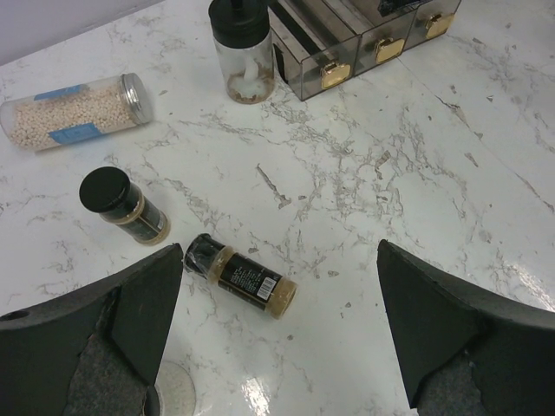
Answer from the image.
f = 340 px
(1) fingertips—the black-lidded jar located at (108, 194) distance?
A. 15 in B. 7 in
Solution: B
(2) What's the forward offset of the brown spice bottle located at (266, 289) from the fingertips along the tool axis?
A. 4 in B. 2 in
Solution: B
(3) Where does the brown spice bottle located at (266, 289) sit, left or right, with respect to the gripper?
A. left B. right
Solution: A
